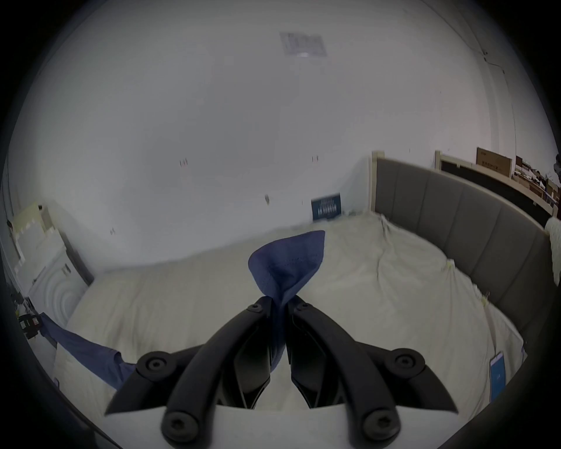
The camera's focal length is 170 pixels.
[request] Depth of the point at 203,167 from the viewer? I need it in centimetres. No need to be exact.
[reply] 67 centimetres
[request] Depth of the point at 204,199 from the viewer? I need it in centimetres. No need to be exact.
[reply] 73 centimetres
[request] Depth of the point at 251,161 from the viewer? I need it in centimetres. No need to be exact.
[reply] 71 centimetres
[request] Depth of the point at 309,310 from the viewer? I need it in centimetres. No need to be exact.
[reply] 8 centimetres
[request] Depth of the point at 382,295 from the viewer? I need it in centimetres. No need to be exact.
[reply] 39 centimetres
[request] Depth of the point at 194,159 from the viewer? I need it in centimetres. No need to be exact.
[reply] 65 centimetres
